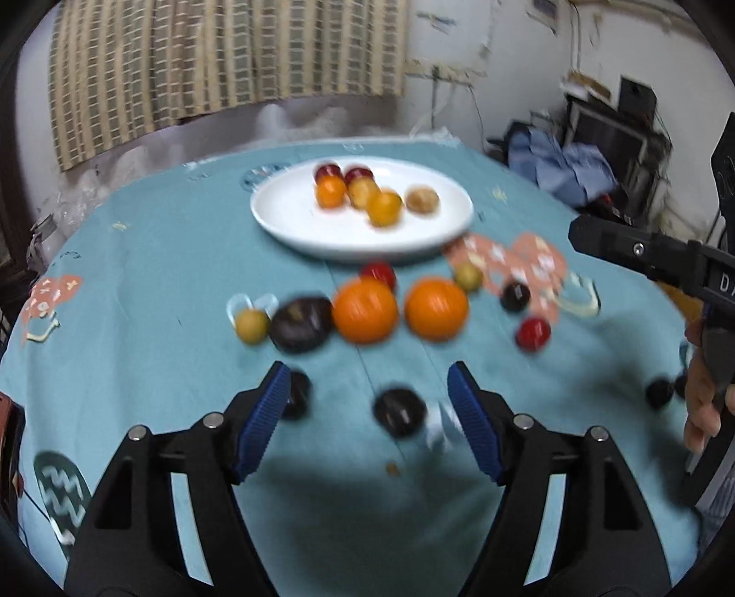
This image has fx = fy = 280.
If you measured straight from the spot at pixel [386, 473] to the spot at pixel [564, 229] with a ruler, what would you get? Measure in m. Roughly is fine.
0.39 meters

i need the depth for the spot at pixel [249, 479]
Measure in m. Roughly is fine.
0.12 meters

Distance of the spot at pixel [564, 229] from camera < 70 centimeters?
Yes

